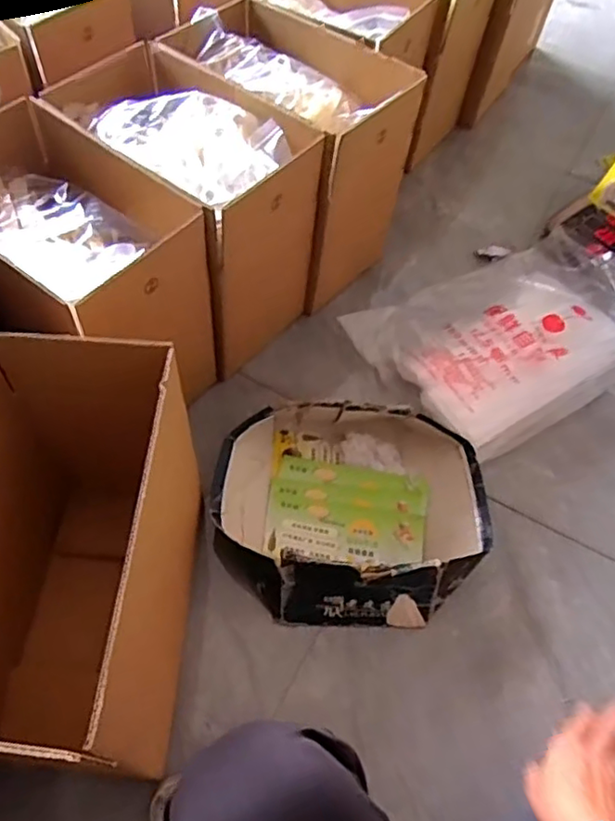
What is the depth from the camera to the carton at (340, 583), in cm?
81.0
